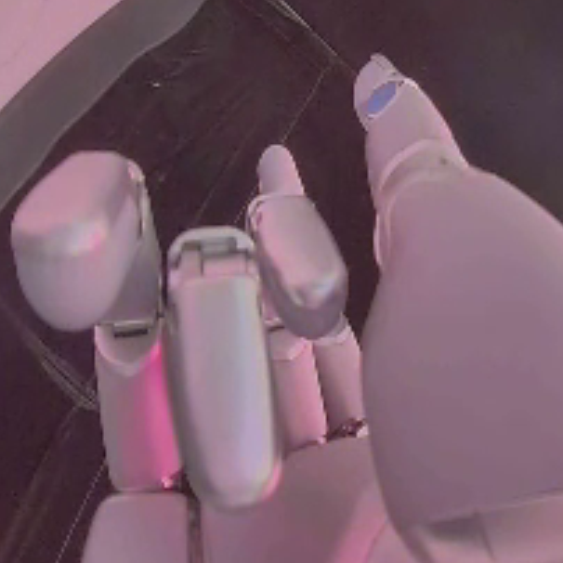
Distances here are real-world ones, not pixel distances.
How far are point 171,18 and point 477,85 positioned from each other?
815 mm

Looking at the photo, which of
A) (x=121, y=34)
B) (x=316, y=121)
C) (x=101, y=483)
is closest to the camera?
(x=121, y=34)

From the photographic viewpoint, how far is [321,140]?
0.87m

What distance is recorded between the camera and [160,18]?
285mm

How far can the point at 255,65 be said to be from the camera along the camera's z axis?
831mm

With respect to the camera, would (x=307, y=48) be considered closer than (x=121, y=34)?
No

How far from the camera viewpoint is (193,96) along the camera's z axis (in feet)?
2.52

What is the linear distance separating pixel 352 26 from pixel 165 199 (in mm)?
577

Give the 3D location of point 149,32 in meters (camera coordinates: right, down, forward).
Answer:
(-0.119, -0.158, 0.284)

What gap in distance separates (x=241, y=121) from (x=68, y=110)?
0.59 m

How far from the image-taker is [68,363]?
67.0 centimetres

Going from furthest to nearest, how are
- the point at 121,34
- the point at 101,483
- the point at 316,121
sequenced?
the point at 316,121, the point at 101,483, the point at 121,34

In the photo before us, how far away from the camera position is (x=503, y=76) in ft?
2.53

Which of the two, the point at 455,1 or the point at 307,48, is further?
the point at 307,48

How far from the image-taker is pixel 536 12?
26.13 inches

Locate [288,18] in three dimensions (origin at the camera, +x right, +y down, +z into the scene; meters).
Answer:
(-0.006, -0.539, 0.882)

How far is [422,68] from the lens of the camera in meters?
0.84

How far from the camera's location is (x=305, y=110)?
2.846 ft

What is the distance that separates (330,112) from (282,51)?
17.2 cm

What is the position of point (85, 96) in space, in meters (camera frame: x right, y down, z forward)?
(-0.156, -0.104, 0.262)

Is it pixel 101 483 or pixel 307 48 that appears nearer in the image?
pixel 101 483

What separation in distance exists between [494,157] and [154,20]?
2.993 ft
